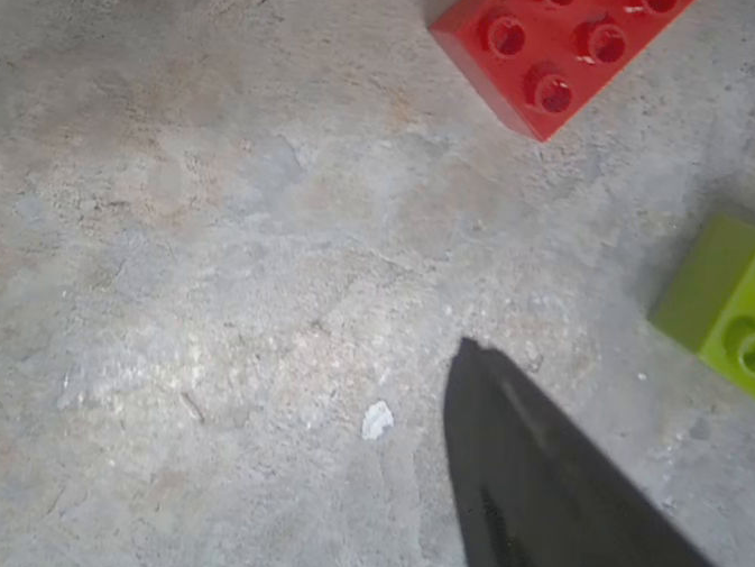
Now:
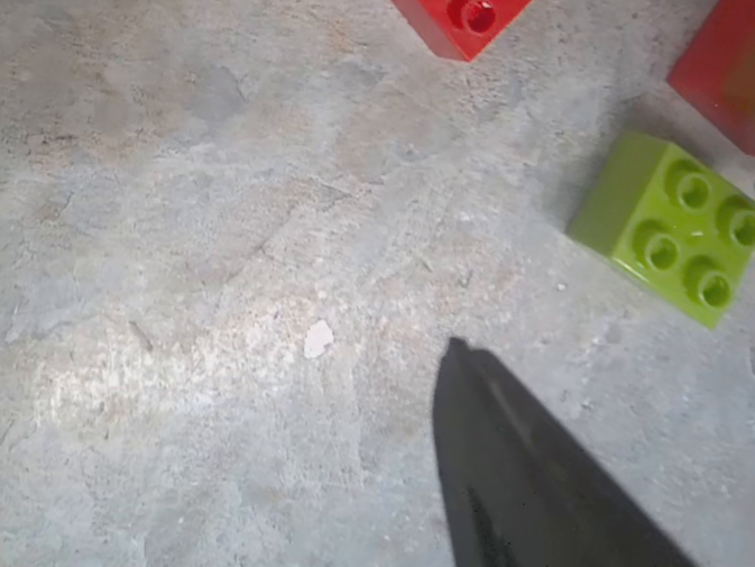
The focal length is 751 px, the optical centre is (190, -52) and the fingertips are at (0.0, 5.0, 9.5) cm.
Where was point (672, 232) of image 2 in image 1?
out of view
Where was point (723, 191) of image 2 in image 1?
out of view
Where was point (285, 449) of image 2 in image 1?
[341, 532]
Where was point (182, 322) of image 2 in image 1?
[235, 397]
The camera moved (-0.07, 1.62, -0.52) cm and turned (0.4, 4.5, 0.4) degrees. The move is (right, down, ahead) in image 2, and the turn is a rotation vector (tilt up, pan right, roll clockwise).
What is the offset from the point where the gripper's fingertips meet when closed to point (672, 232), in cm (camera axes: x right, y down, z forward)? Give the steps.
In image 1: out of view, so can't triangulate
Estimated depth ~ 18.3 cm
Right of the camera ~ 11.8 cm
Down from the camera ~ 6.5 cm
From the fingertips = (right, down, depth) - fingertips = (11.8, 6.5, 18.3) - (0.0, 5.0, 9.5) = (11.8, 1.5, 8.8) cm
Between the fingers? no
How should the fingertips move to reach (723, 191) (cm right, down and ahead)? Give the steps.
In image 1: out of view, so can't triangulate
Estimated depth ~ 18.6 cm
Right of the camera ~ 13.2 cm
Down from the camera ~ 5.6 cm
From the fingertips = (right, down, depth) - fingertips = (13.2, 5.6, 18.6) - (0.0, 5.0, 9.5) = (13.2, 0.6, 9.1) cm
Between the fingers? no
